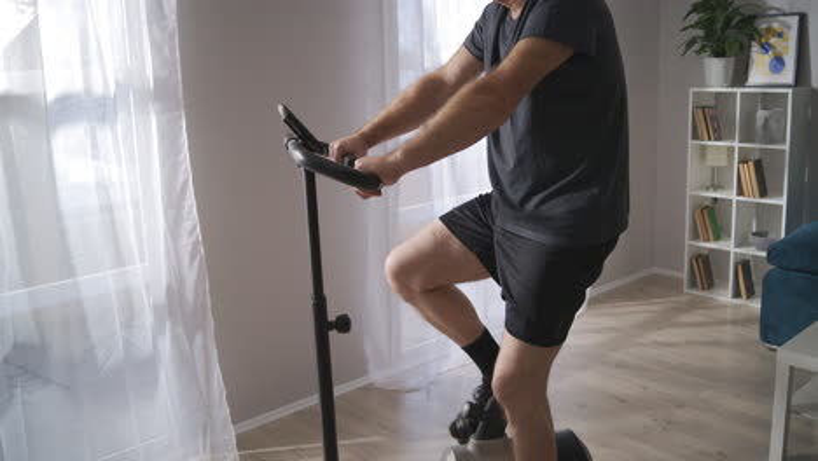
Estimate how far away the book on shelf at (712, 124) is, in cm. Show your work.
Edges: (710, 105), (716, 140)
Real size ~ 18.4 cm
Size in the image = sqrt((716 - 710)**2 + (140 - 105)**2) = 36 px
Focal length ~ 780 px
Depth = focal length * real size / size in the image = 780 * 18.4 / 36 = 398.7 cm
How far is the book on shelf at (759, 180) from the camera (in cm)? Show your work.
Edges: (756, 158), (764, 197)
Real size ~ 20.1 cm
Size in the image = sqrt((764 - 756)**2 + (197 - 158)**2) = 40 px
Depth = focal length * real size / size in the image = 780 * 20.1 / 40 = 392.0 cm
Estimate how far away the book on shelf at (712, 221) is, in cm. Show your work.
Edges: (711, 206), (716, 240)
Real size ~ 19.1 cm
Size in the image = sqrt((716 - 711)**2 + (240 - 206)**2) = 34 px
Depth = focal length * real size / size in the image = 780 * 19.1 / 34 = 438.2 cm
